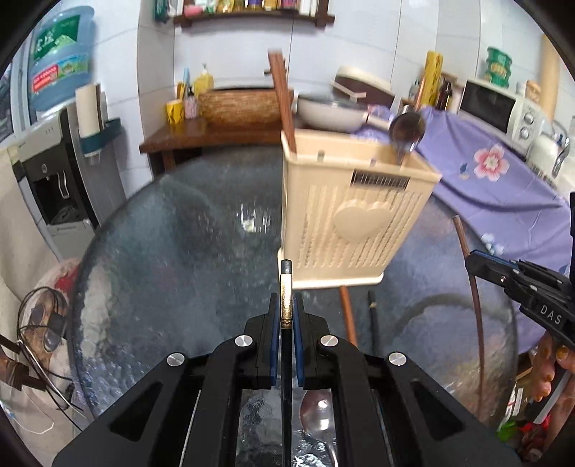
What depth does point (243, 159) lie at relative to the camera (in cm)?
51.1

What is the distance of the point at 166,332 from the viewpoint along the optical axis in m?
0.195

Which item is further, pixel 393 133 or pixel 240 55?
pixel 240 55

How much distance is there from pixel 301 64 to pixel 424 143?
716 millimetres

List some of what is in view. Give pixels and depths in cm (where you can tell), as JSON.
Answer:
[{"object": "steel spoon", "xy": [317, 413]}, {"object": "holder", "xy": [356, 215], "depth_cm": 18.1}, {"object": "black chopstick", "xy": [285, 287], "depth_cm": 12.1}, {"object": "metal spoon", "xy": [407, 128], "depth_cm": 17.2}]

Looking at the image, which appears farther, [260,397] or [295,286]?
[295,286]

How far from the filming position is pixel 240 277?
26.0 centimetres

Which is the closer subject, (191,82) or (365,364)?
(365,364)

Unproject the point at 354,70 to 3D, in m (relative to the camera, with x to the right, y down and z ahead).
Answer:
(0.304, -0.780, 0.744)

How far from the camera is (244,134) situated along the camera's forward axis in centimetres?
67.2

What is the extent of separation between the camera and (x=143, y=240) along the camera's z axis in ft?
0.945

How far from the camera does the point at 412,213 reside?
18.6 cm

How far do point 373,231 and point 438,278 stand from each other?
184mm

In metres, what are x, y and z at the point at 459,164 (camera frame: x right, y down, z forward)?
(0.688, -0.311, 0.646)

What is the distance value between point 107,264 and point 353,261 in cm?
33.7

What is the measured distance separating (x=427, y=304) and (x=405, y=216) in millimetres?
143

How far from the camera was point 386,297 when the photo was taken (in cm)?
25.1

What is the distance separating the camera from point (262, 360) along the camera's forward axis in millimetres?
73
